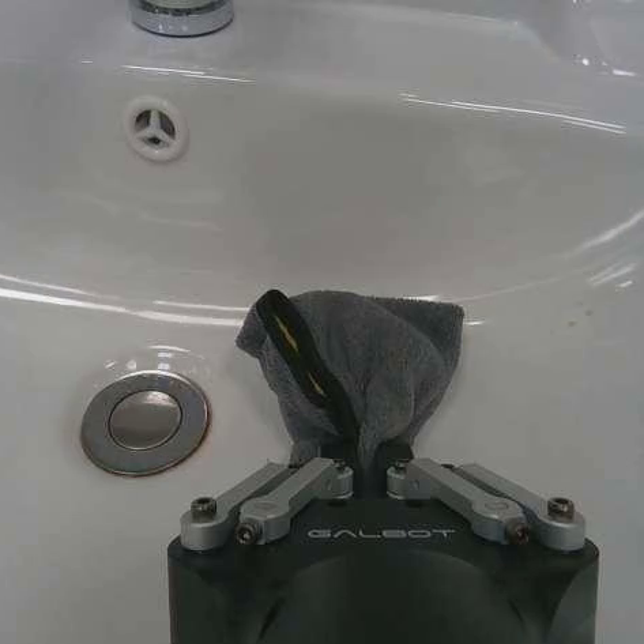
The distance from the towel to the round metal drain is 4.9 in.
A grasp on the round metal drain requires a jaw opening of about 2.4 in.
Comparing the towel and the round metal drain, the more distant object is the round metal drain.
